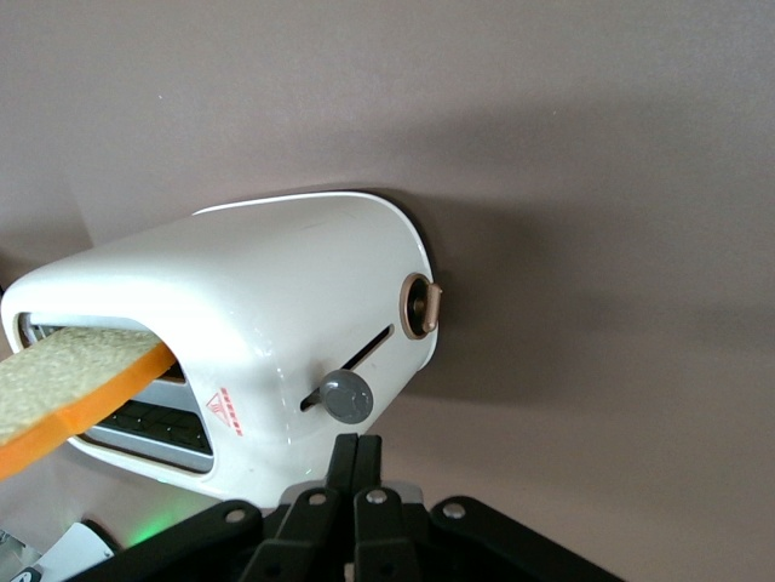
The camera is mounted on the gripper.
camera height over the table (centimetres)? 26.9 cm
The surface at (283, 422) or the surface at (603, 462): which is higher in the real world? the surface at (283, 422)
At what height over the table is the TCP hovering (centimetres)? 16.9 cm
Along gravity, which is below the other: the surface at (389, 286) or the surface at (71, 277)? the surface at (389, 286)
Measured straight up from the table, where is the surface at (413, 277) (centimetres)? 4.3 cm
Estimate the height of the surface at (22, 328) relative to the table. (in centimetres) 16.0 cm
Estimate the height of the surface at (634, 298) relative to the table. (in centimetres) 0.0 cm
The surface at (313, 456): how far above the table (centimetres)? 14.7 cm
